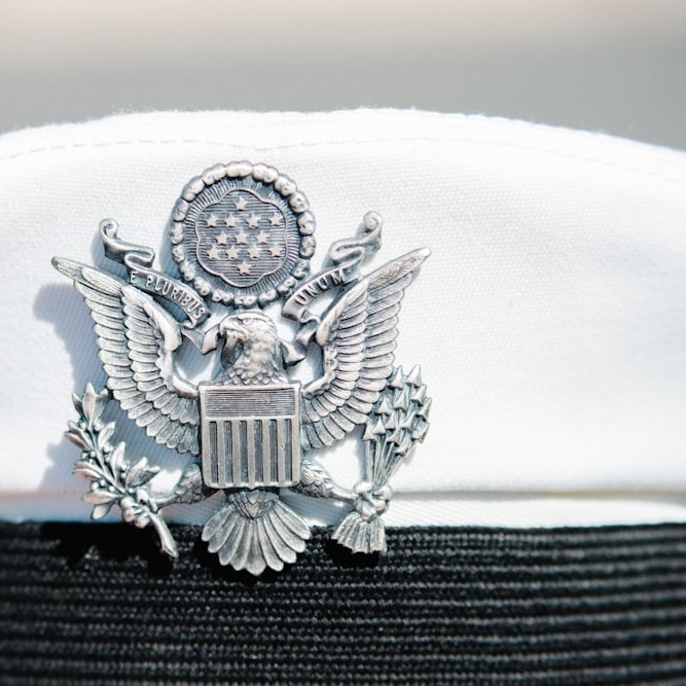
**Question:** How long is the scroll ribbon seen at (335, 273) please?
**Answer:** ~0.020 metres.

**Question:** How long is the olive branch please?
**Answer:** ~0.028 metres.

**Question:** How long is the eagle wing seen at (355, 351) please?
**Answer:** ~0.033 metres.

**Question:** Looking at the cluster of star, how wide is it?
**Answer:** ~0.012 metres.

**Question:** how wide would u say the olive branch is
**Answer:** ~0.010 metres.

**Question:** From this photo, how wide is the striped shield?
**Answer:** ~0.015 metres.

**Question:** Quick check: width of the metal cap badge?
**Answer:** ~0.060 metres.

